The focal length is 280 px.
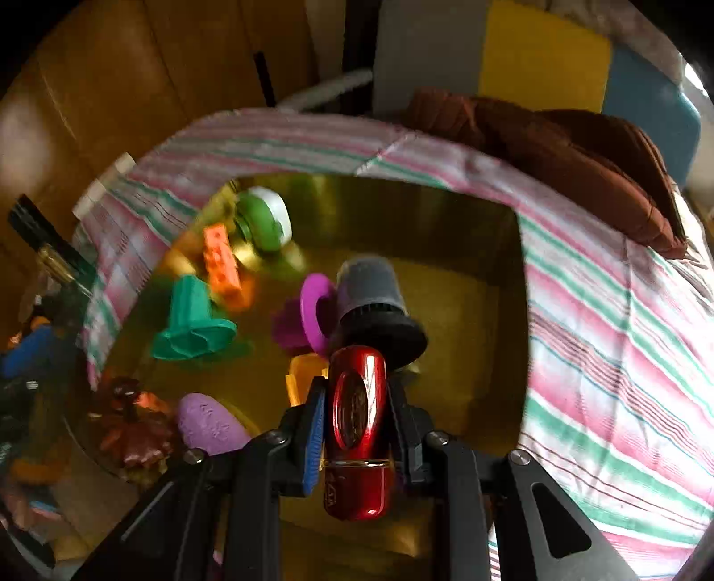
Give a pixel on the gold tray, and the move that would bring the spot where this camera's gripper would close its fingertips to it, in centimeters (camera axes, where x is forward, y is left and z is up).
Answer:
(468, 250), offset (9.9, -10.0, 9.2)

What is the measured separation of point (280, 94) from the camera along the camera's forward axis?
917mm

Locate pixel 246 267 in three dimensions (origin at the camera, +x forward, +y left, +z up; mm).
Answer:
(248, 105, 44)

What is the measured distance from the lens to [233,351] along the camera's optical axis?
0.682 feet

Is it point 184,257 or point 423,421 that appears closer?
point 423,421

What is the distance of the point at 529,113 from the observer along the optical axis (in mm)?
358

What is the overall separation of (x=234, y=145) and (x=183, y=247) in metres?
0.332

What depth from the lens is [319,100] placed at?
1.982 ft

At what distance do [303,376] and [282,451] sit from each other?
9.0 cm

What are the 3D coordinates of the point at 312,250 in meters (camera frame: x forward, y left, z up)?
(0.249, 0.040, 0.058)

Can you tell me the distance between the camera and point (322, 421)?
0.310 feet

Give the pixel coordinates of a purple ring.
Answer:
(314, 313)

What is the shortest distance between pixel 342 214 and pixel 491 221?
138 millimetres

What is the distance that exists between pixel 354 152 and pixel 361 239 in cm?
17.2

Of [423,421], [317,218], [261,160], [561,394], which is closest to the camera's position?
[423,421]

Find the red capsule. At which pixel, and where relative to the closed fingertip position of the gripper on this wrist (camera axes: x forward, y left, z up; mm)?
(359,429), offset (-36, -1, -5)

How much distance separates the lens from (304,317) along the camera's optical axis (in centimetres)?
15.3

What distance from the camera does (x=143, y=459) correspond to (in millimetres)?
107

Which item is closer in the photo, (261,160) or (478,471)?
(478,471)

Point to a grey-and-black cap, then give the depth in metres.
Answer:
(375, 308), 0.156 metres

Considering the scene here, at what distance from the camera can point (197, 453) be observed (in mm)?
65
